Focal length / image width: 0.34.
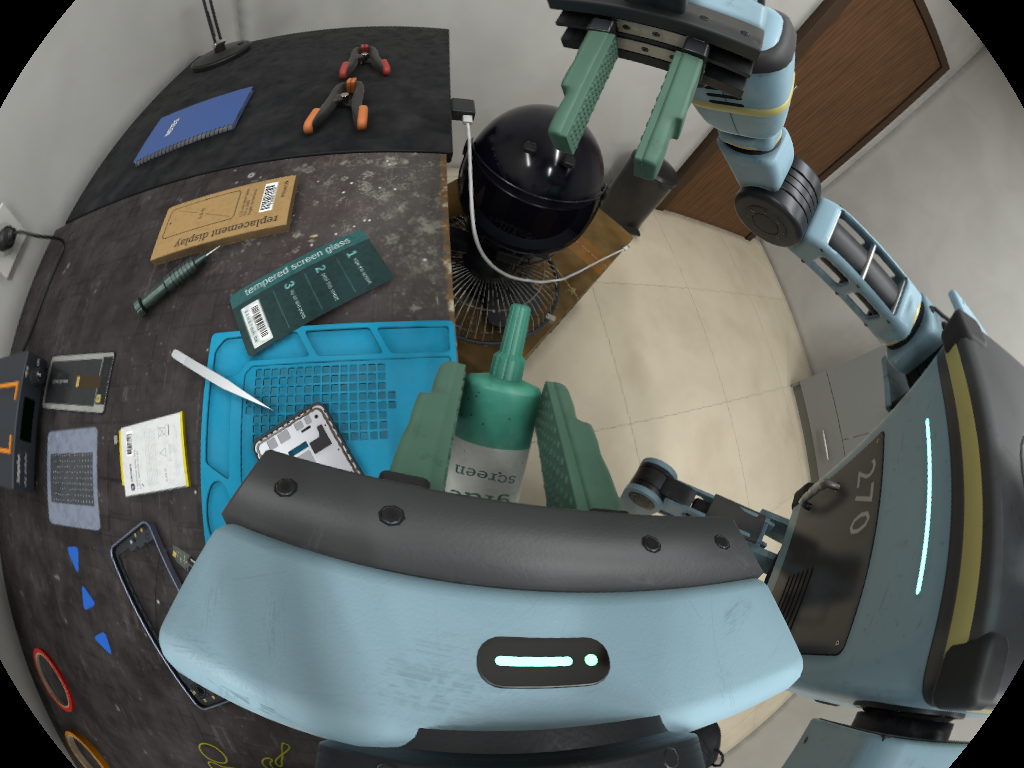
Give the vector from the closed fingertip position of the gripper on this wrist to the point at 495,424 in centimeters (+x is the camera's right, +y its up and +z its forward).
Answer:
(-0.2, -1.3, -1.2)

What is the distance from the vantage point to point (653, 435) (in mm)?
1255

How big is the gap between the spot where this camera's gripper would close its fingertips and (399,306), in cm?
19.0

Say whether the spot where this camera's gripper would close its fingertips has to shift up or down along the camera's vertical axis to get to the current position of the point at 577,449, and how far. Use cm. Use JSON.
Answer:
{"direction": "down", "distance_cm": 1.7}

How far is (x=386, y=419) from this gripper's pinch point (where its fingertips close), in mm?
149

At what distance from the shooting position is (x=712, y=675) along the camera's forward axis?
0.035m

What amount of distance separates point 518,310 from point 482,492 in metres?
0.082

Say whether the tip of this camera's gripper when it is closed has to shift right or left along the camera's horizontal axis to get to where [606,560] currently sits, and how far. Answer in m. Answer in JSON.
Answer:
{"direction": "right", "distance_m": 0.022}

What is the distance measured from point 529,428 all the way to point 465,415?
2.8 centimetres

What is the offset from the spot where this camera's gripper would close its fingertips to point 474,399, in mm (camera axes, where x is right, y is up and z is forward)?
(-10, -3, -12)

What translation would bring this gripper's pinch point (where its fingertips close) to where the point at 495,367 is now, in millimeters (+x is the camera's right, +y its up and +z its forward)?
(-2, 10, -10)

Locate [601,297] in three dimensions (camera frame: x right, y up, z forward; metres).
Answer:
(0.368, 0.356, 1.382)

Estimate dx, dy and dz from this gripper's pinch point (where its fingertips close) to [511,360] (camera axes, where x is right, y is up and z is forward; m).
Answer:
(0.005, 0.013, -0.013)

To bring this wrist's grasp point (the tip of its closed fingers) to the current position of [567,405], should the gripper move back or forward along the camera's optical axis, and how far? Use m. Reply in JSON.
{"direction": "back", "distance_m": 0.019}

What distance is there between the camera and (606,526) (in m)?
0.065

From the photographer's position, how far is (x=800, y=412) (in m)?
1.603

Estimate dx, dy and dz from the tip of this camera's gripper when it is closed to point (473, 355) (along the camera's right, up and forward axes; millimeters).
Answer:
(-72, 60, 543)

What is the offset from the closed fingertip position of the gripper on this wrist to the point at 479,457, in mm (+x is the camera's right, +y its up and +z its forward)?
(-9, -28, -7)

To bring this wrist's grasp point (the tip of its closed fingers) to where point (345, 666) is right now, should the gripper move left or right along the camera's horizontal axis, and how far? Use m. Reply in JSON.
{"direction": "left", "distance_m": 0.016}

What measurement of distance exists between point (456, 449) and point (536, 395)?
1.63 inches
